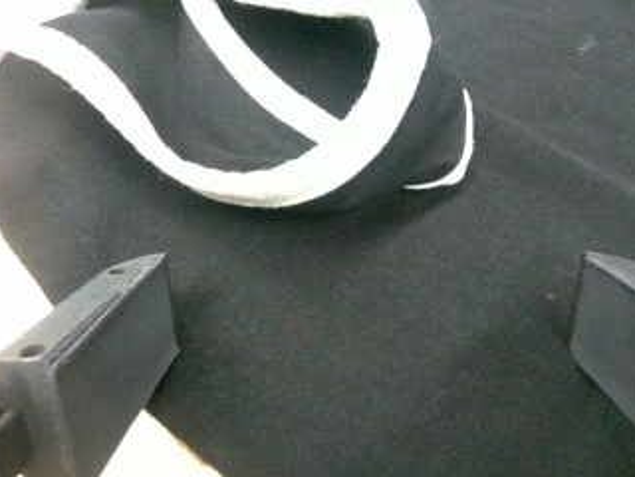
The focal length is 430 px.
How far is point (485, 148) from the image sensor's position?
126 mm

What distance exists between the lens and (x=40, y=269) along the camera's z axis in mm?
104

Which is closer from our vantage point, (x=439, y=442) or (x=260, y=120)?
(x=439, y=442)

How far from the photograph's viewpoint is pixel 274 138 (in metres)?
0.123

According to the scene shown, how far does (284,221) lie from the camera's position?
0.368 feet

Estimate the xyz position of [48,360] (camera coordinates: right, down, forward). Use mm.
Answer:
(-34, 16, 56)

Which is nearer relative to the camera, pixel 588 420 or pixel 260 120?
pixel 588 420

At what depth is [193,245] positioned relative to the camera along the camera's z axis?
0.359 ft

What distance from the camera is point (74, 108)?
0.130 m

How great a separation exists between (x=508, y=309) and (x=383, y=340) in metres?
0.030

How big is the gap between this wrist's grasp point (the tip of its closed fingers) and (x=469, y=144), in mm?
46

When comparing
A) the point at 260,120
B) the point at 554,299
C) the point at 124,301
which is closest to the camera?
the point at 124,301

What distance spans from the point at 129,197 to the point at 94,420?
66 millimetres

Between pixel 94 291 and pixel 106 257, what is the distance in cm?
3.4

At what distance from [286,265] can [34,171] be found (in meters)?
0.074

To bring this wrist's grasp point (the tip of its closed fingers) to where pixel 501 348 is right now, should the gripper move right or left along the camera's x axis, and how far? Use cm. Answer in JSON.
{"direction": "right", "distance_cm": 2.5}

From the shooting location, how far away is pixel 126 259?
4.19 inches

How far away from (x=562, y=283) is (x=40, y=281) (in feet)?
0.401

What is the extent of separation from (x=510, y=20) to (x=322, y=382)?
0.152 meters

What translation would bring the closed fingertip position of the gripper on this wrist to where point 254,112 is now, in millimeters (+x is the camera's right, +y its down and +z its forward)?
(-33, -45, 16)

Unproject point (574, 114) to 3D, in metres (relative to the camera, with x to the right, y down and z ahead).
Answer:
(0.083, -0.040, 0.134)

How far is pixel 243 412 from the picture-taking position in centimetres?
8.9

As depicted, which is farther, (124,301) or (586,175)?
(586,175)

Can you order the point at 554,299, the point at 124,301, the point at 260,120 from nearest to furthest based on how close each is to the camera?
the point at 124,301 → the point at 554,299 → the point at 260,120

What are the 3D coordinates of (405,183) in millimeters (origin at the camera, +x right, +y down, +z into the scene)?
(24, -15, 116)

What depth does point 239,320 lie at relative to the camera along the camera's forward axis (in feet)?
0.323

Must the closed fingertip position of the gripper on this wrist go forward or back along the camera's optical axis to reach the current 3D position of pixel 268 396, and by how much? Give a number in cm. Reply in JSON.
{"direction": "back", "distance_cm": 2.3}
